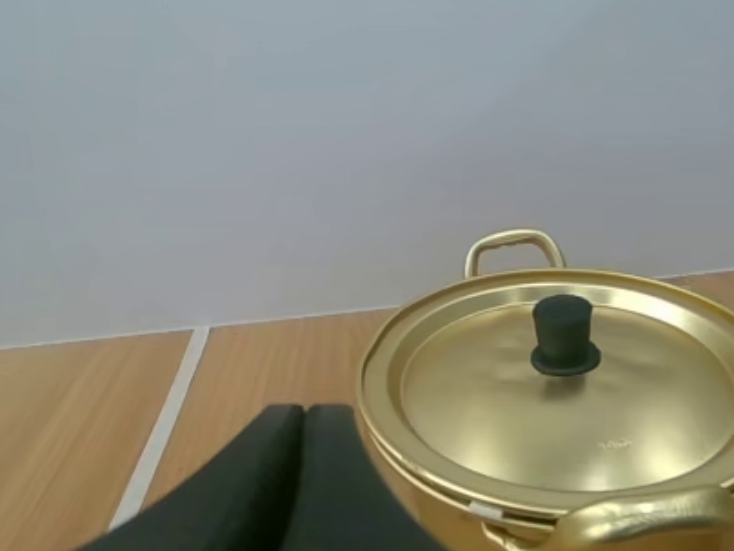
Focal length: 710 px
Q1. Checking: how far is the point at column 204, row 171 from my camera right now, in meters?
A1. 0.469

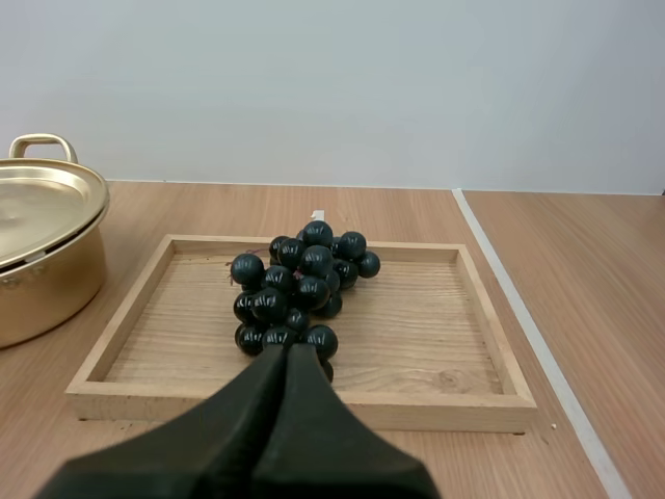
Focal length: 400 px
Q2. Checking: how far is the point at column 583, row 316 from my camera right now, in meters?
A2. 0.316

